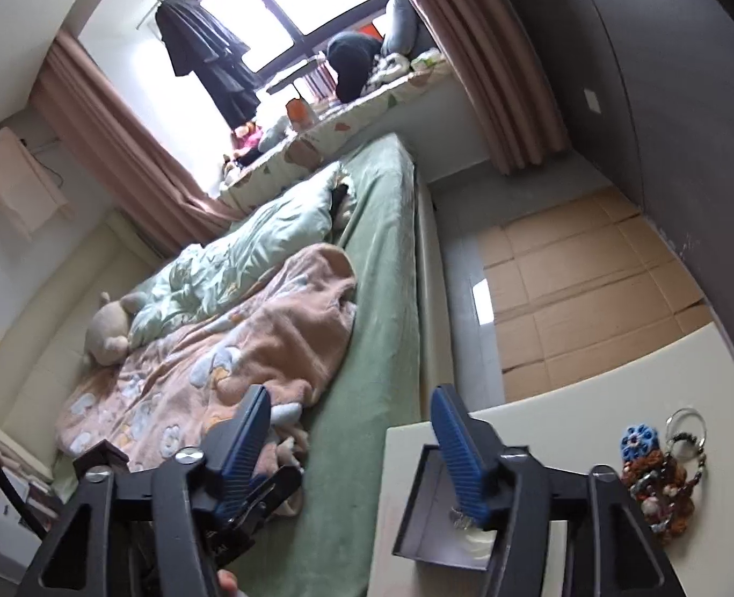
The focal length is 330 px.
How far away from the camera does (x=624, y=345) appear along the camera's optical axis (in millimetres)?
670

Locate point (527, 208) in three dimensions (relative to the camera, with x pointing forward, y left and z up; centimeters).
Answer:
(126.5, -69.0, 38.7)

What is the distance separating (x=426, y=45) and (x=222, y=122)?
5.413ft

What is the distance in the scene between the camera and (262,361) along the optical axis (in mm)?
521

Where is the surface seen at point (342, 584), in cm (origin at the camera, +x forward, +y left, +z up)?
(26.4, 2.2, -31.5)

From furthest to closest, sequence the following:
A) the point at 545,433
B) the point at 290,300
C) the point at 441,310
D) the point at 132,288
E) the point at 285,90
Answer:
the point at 132,288 > the point at 285,90 > the point at 441,310 > the point at 290,300 > the point at 545,433

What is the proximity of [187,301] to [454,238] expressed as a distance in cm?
110.4

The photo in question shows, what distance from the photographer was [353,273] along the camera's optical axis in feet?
2.285

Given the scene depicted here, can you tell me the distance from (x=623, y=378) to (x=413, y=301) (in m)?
0.463

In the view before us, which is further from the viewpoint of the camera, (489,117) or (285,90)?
(285,90)

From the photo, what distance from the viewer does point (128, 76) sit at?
4.650 ft

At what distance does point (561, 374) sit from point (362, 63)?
179.6 cm

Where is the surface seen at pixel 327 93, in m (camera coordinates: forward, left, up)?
(2.021, 0.262, 1.462)

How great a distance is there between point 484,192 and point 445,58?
688 mm

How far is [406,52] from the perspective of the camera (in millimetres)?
1363

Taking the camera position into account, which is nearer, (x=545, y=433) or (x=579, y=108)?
(x=545, y=433)

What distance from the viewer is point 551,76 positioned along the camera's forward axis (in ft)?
3.617

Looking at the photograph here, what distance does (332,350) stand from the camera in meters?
0.531

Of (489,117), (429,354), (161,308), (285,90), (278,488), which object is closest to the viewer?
(278,488)

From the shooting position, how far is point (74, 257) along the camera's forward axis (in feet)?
5.073

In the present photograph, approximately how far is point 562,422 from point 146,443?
730mm

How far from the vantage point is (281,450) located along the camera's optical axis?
15.31 inches

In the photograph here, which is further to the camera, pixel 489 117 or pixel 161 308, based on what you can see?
pixel 489 117
